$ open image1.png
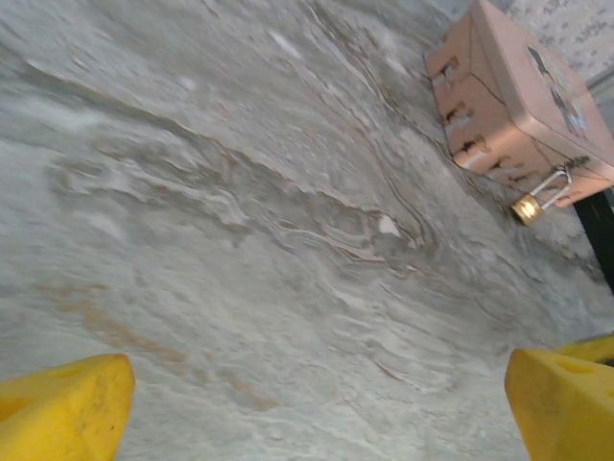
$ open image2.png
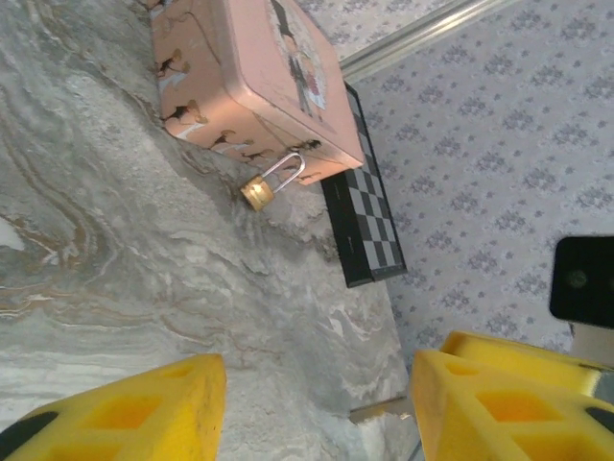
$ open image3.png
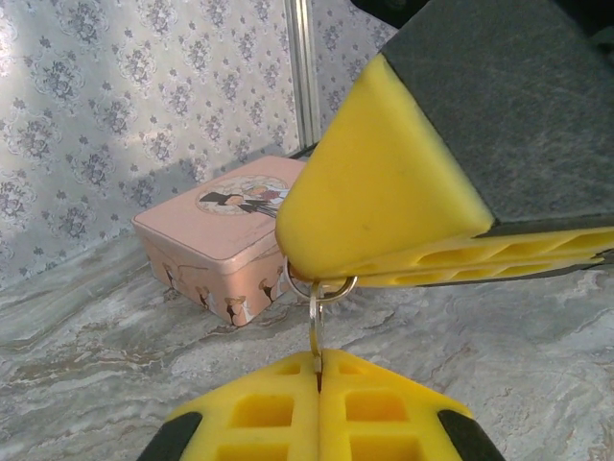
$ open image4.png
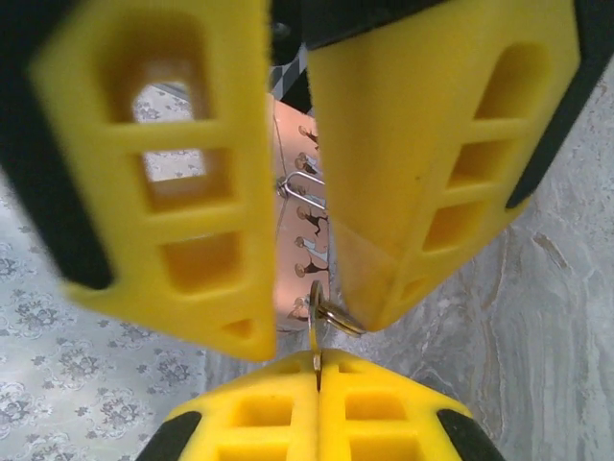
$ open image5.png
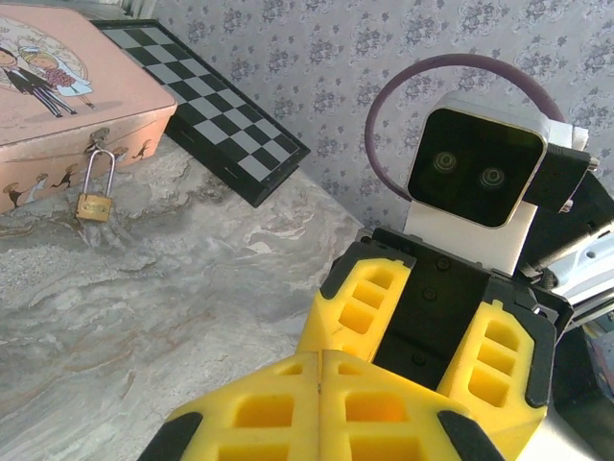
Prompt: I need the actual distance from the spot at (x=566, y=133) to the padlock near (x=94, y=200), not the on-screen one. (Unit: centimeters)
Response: 39.5 centimeters

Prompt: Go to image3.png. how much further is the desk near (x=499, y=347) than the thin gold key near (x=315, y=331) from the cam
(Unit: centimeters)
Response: 26.2 centimeters

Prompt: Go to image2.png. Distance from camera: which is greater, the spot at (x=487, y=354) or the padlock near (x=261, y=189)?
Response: The padlock near (x=261, y=189)

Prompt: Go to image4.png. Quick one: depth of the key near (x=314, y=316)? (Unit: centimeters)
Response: 8.4 centimeters

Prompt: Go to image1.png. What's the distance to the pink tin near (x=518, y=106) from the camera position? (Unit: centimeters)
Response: 34.7 centimeters

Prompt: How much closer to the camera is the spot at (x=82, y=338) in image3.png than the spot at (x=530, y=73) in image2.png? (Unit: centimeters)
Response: 27.5 centimeters

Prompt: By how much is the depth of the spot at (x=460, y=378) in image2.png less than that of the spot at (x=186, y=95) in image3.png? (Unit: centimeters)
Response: 59.0 centimeters

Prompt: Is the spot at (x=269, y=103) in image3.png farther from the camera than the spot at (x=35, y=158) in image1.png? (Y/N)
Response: Y

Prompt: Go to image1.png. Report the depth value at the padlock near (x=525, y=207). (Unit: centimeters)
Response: 41.7 centimeters

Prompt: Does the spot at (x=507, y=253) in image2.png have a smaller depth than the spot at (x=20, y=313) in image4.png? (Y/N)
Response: N

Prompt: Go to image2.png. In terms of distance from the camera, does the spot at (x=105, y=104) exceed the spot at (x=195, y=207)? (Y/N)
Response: N

